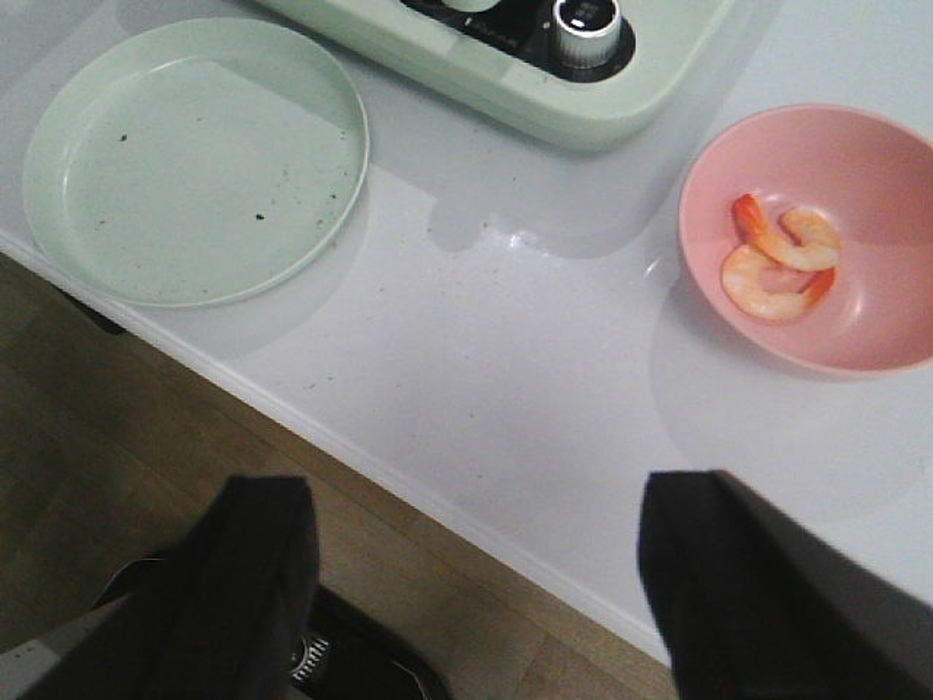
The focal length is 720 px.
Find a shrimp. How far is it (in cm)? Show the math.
Pixel: (818, 248)
Opposite edges: (739, 224), (840, 247)
Size in the image = √((840 − 739)² + (247 − 224)²) = 104 px
True size ≈ 4.9 cm
Distance from the camera = focal length × true size / size in the image = 720 × 4.9 / 104 = 33.9 cm
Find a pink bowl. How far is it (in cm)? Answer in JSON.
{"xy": [843, 161], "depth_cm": 35.0}
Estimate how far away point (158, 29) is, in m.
0.419
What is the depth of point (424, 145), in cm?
40.8
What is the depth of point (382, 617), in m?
1.057
